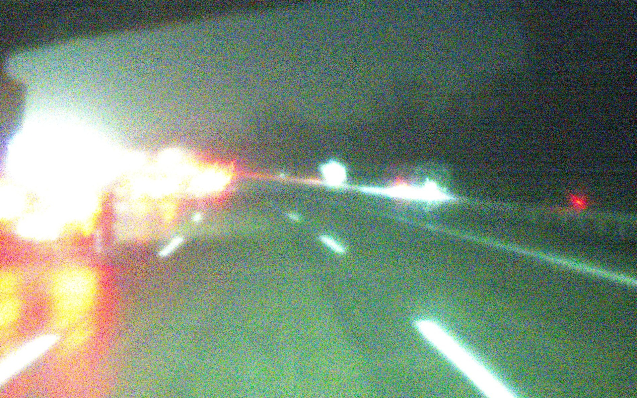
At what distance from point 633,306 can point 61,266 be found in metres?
9.40

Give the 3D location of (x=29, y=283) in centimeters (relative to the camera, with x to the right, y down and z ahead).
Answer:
(-379, 116, 1500)

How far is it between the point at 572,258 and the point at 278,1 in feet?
24.5

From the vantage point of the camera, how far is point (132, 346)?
990 centimetres

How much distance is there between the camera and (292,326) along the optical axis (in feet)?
37.6

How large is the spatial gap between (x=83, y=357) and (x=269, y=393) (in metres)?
2.26

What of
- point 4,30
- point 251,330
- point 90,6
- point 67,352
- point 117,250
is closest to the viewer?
point 67,352

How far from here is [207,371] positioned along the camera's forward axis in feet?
28.5

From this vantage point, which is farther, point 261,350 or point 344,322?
point 344,322

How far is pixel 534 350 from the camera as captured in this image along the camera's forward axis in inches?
392

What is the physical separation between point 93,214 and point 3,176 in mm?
1587

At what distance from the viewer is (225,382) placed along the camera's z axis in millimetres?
8157

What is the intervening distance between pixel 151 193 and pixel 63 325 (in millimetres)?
50103

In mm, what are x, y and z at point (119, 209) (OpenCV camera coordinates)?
(-3260, 246, 18865)

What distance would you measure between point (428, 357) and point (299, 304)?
389cm

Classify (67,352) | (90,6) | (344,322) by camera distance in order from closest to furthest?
(67,352), (344,322), (90,6)

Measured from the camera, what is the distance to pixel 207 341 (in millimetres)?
10189

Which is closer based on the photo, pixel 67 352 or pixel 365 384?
pixel 365 384

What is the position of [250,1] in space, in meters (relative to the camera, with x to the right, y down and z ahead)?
(-1.35, -3.92, 23.19)

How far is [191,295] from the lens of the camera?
14059 millimetres

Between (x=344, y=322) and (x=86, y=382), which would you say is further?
(x=344, y=322)

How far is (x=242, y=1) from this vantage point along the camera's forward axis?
23.1 metres

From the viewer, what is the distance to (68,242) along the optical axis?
18.5 metres
